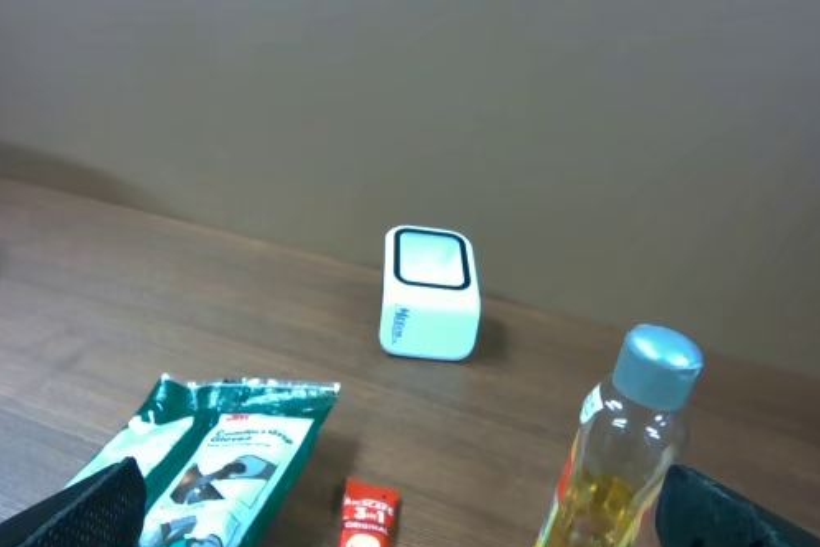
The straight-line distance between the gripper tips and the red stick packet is 23.6 cm.
